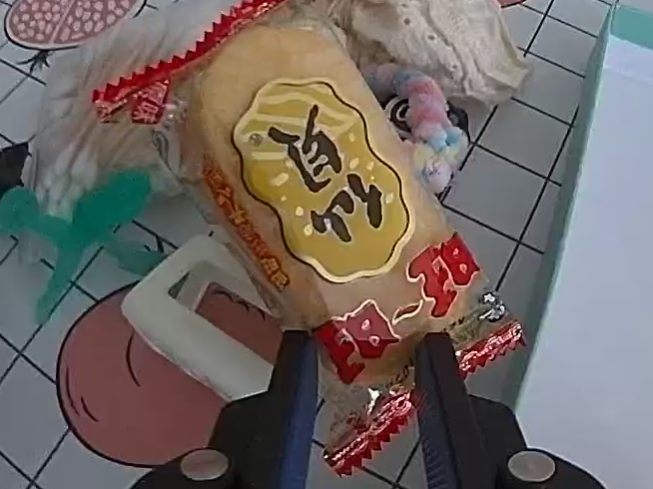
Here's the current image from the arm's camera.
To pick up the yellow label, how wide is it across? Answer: It's about 23 mm across.
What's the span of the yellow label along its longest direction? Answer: It's 42 mm long.
